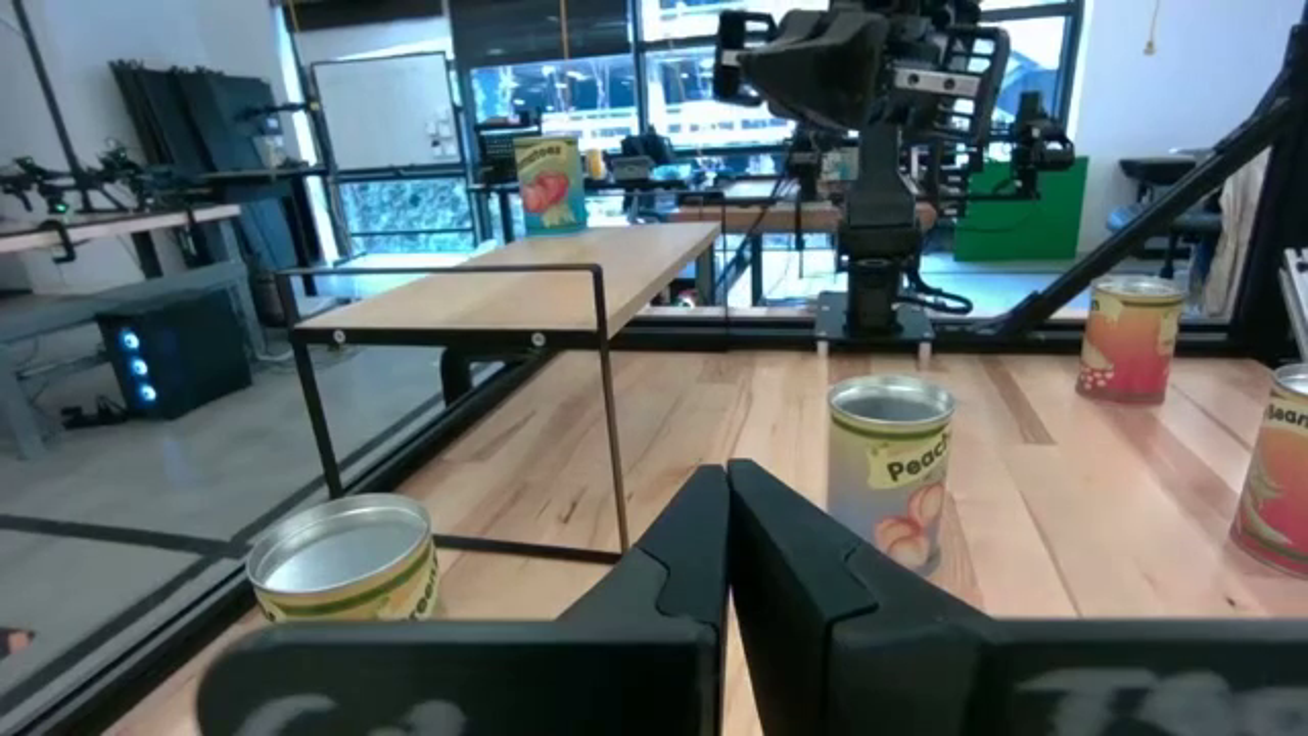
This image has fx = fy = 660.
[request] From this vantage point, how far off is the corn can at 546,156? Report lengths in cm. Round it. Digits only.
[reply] 64
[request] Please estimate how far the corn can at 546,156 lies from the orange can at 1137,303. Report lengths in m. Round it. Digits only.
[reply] 0.53
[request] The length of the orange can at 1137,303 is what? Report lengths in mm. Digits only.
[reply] 105
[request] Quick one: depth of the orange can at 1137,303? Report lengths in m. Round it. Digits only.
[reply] 0.54
